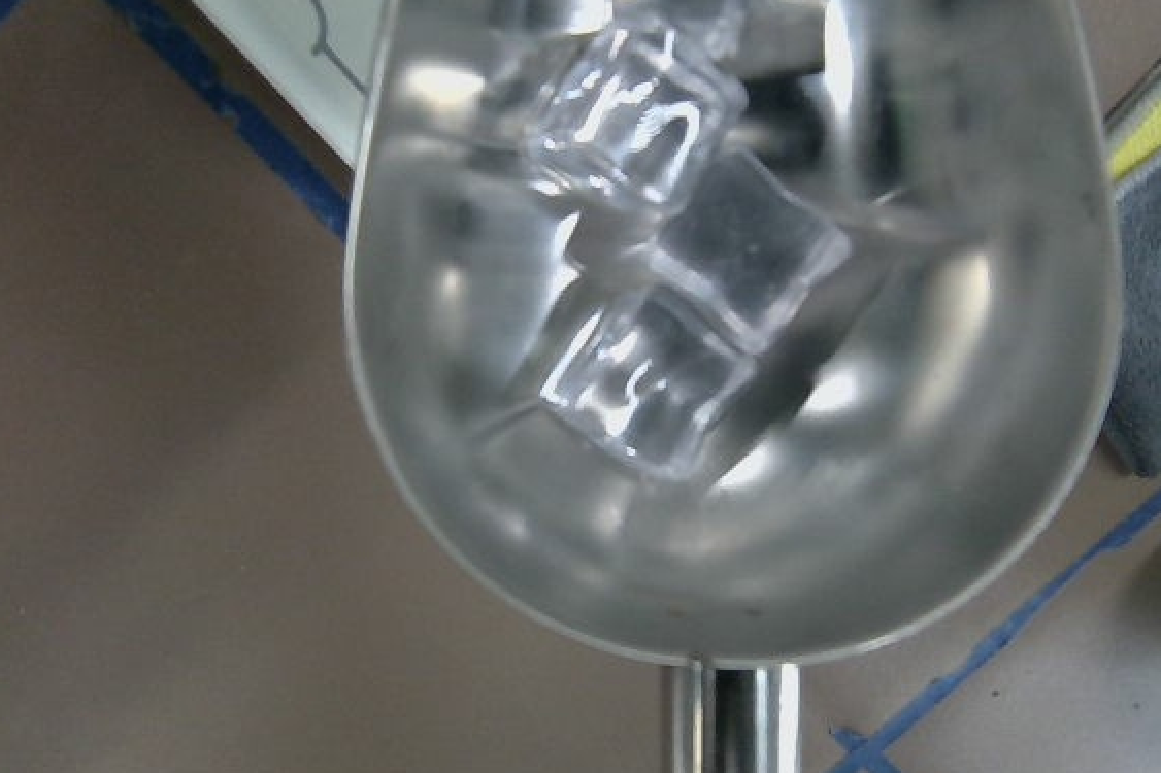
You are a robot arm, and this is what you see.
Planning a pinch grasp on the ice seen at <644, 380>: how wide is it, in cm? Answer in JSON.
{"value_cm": 2.2}
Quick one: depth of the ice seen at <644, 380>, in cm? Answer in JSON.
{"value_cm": 12.8}
